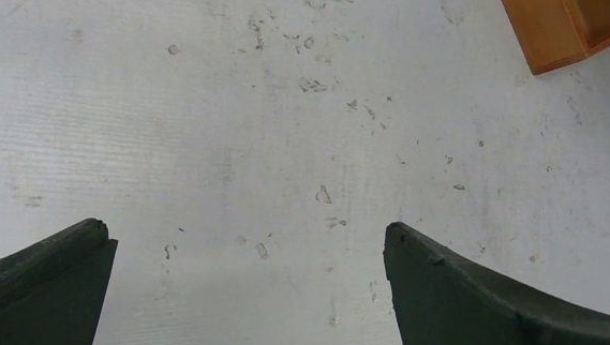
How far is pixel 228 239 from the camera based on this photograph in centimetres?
30.0

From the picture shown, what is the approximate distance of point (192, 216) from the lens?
0.29m

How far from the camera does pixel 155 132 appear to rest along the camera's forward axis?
28.7 cm

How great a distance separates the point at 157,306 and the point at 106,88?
0.14 meters

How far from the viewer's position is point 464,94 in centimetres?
39.8

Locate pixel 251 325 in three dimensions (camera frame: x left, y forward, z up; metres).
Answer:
(0.035, 0.301, -0.100)

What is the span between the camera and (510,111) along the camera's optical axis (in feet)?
1.37

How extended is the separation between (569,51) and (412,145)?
15.5cm

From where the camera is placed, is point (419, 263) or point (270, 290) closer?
point (419, 263)

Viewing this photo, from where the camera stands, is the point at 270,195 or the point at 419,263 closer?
the point at 419,263

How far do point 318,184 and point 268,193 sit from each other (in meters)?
0.04

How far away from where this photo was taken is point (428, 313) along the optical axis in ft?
0.37

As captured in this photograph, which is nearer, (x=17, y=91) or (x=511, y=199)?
(x=17, y=91)

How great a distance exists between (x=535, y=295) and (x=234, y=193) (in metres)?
0.23

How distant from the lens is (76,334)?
116 mm

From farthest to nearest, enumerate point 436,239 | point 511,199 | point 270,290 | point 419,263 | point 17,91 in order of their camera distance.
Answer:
point 511,199
point 436,239
point 270,290
point 17,91
point 419,263

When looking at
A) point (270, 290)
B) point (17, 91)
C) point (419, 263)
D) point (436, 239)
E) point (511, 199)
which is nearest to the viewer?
point (419, 263)

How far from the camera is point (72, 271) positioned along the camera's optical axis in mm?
113

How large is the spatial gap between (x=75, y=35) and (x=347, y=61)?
0.624 feet

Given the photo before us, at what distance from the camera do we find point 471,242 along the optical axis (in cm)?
38.4

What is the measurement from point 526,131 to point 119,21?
0.34 m

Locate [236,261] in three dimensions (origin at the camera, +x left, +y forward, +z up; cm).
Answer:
(4.5, 30.1, -5.9)

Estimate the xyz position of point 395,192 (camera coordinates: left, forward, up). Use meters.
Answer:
(-0.067, 0.359, -0.015)
